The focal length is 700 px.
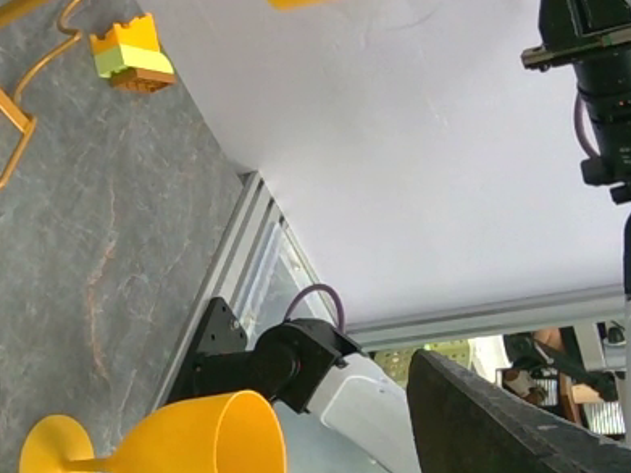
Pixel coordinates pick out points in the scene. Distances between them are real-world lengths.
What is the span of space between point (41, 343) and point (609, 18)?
42.4 cm

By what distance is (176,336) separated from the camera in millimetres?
647

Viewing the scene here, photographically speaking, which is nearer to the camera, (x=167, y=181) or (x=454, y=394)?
(x=454, y=394)

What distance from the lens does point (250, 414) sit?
44.0cm

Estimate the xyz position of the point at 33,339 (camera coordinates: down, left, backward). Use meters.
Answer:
(0.075, 0.206, -0.483)

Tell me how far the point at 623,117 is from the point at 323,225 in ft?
1.574

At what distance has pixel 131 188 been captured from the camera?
0.630 m

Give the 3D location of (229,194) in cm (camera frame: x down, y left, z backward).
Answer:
(-4.8, 10.1, -80.2)

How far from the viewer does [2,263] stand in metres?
0.473

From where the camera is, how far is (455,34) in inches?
28.74

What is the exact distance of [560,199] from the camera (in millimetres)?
829

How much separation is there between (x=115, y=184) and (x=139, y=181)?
3.8cm

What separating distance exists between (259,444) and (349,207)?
0.480 metres

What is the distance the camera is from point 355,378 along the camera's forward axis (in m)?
0.577

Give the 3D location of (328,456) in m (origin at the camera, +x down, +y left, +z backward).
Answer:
(0.281, -0.014, -0.890)

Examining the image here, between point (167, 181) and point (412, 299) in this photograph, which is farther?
point (412, 299)

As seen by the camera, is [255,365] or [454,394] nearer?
[454,394]

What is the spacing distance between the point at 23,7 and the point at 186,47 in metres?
0.403

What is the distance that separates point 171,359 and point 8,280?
199 mm

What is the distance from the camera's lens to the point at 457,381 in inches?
4.89

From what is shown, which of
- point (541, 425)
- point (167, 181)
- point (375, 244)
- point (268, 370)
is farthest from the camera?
point (375, 244)

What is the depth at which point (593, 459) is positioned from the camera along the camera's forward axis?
0.092 m

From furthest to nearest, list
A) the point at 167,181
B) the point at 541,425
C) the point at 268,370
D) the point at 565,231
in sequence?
the point at 565,231
the point at 167,181
the point at 268,370
the point at 541,425
